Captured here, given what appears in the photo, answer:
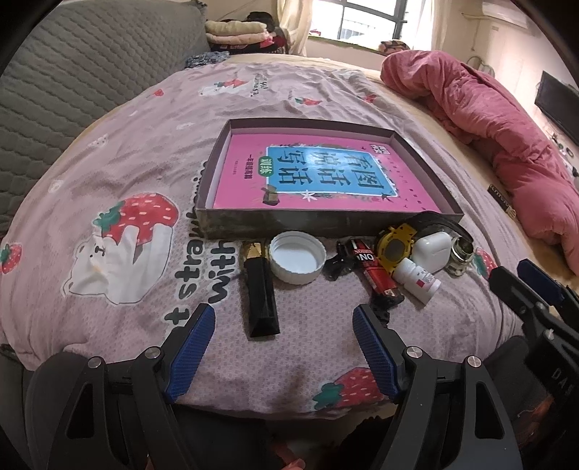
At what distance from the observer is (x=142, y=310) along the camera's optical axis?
0.535 feet

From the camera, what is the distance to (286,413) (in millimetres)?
151

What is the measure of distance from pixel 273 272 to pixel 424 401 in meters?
0.160

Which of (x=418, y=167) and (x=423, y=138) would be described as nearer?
(x=418, y=167)

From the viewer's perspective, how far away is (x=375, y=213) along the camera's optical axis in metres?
0.199

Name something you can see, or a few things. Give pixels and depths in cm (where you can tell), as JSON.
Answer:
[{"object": "upturned white plastic screw cap", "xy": [297, 256], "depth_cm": 20.4}, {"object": "black strap", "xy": [447, 223]}, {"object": "shallow grey-brown cardboard box", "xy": [325, 222], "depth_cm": 20.8}]

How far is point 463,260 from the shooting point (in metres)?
0.197

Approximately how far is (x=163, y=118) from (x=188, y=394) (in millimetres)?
518

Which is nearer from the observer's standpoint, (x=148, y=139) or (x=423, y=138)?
(x=148, y=139)

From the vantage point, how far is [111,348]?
141mm

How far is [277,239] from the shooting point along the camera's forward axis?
205mm

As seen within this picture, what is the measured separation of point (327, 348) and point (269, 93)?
0.598 m

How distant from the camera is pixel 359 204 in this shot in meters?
0.249

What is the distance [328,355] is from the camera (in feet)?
0.532

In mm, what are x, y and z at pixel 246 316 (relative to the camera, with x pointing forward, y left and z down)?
(173, 32, 55)

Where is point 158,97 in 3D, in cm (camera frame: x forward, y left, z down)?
(47.7, 38.3, -45.5)

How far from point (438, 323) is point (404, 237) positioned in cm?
9.6

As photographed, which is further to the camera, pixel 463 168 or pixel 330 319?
pixel 463 168
